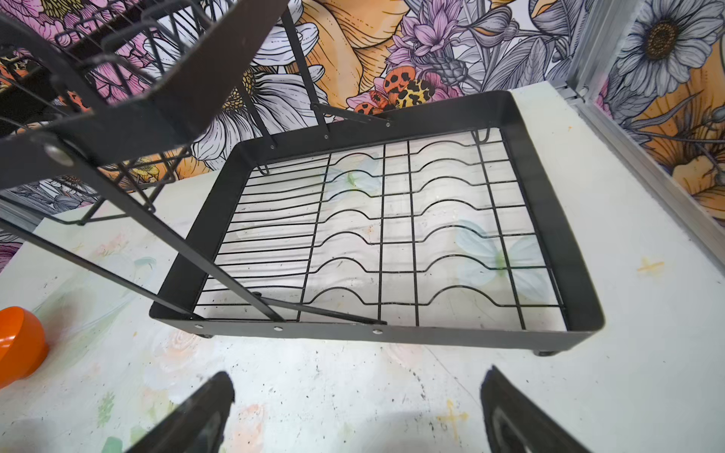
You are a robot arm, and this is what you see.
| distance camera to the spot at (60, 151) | 0.089 metres |
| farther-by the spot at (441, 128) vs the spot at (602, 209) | 0.116 metres |
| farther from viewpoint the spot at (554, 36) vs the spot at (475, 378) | the spot at (554, 36) |
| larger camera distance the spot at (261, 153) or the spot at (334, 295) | the spot at (261, 153) |
